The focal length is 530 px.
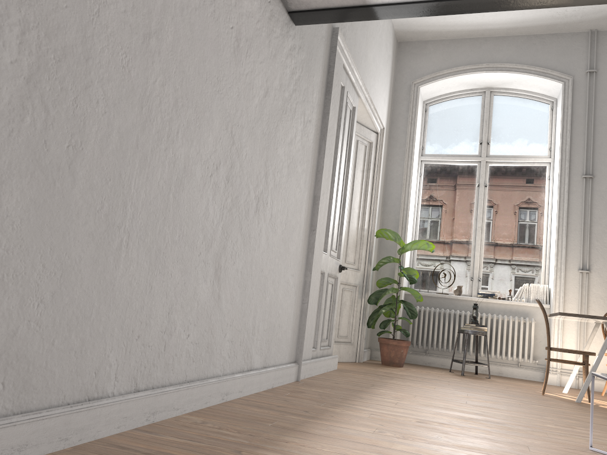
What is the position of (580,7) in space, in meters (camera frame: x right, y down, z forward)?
(3.28, -2.67, 6.24)

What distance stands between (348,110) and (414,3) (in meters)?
2.11

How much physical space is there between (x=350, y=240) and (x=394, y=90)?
252 cm

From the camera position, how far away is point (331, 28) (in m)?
4.42

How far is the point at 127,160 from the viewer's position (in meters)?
2.02

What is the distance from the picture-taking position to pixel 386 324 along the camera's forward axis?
6.24m

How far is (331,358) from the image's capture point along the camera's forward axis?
16.3 feet

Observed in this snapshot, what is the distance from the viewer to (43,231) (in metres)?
1.65

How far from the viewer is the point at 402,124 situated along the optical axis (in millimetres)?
7242

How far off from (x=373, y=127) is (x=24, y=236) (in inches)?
208

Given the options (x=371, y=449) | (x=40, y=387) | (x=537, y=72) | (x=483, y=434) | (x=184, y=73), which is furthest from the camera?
(x=537, y=72)

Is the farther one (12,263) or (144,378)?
(144,378)

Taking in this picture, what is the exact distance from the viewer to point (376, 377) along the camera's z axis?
15.9 ft

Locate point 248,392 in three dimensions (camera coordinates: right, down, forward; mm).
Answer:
(-333, 965, 3161)

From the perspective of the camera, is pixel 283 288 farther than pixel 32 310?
Yes

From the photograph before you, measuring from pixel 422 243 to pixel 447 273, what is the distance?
1.05 metres

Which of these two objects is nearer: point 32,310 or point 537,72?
point 32,310

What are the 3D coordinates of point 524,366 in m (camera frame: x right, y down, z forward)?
(2.73, 1.66, 6.47)

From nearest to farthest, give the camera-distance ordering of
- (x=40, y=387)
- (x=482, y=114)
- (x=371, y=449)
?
(x=40, y=387), (x=371, y=449), (x=482, y=114)

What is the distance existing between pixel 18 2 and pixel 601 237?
648cm

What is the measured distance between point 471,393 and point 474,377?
62.6 inches

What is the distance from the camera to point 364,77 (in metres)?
5.65

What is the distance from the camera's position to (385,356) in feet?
20.3
